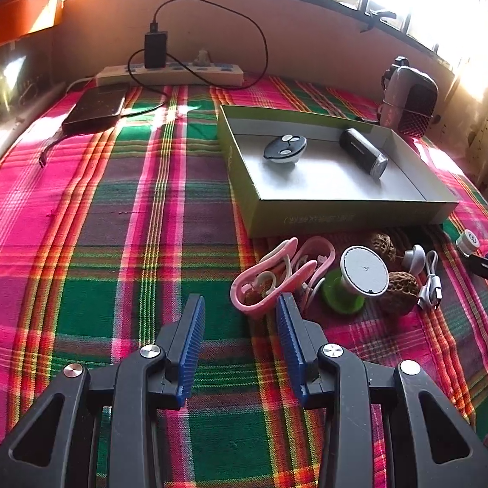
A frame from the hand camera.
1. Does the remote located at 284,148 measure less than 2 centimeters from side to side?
no
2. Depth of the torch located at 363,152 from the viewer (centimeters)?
25.7 centimeters
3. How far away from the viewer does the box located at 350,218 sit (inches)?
7.2 inches
